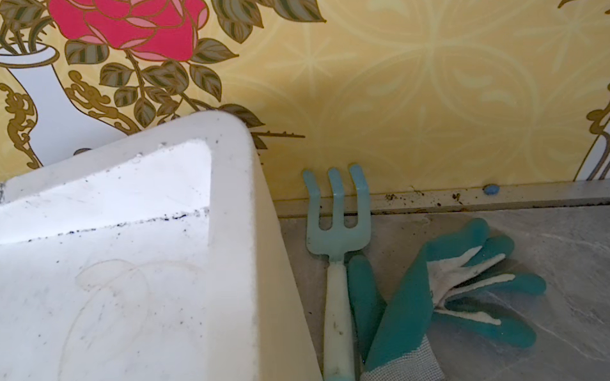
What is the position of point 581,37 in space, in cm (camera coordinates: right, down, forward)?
(18.7, -9.7, 35.3)

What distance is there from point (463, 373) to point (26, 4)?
434mm

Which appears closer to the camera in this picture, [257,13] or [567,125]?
[257,13]

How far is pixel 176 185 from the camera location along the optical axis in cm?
16.1

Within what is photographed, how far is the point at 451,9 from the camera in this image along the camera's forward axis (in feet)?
1.11

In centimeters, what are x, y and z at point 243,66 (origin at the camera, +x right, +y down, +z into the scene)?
(-5.4, -9.5, 36.5)

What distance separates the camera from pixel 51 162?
0.44 metres

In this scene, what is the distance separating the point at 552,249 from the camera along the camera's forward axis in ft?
1.36

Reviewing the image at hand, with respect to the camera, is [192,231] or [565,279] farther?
[565,279]

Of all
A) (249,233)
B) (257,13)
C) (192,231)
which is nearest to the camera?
(249,233)

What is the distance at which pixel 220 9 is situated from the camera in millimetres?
329

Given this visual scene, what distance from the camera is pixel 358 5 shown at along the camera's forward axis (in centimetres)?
33.7

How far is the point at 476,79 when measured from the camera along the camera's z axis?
38.0 cm

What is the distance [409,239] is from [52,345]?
13.65 inches

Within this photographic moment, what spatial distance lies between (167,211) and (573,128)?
36.6 cm

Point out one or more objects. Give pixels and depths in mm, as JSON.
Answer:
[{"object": "teal hand fork", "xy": [336, 266], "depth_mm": 405}, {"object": "teal glove", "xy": [422, 326], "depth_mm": 342}]

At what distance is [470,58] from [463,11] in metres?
0.04

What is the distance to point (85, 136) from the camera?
0.42 meters
